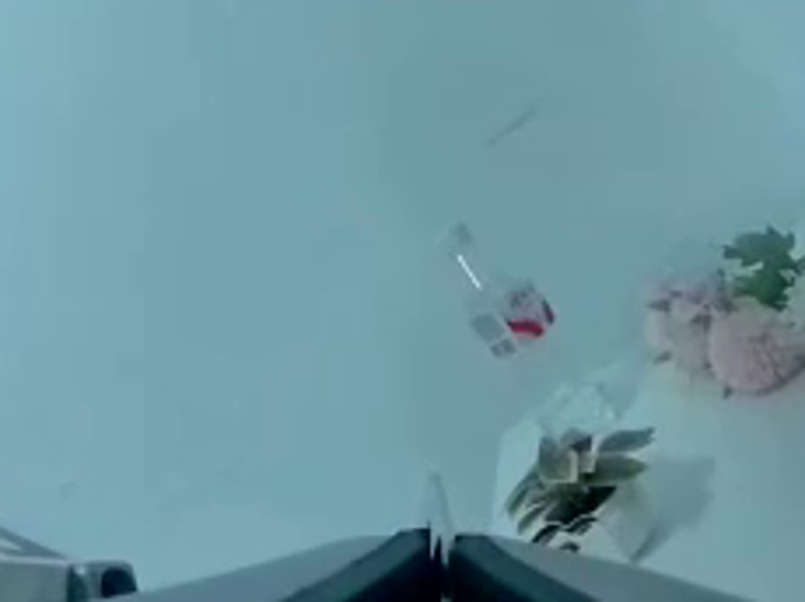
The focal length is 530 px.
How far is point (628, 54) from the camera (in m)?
0.650
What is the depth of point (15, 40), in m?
0.815
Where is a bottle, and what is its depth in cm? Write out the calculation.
Position in the image: (505, 306)
Edges: (445, 251), (537, 343)
Size in the image = sqrt((537 - 445)^2 + (343 - 251)^2) = 130 px
Actual size ≈ 11.2 cm
Depth = focal length * actual size / size in the image = 530 * 11.2 / 130 = 45.7 cm
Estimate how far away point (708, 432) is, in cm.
33.5
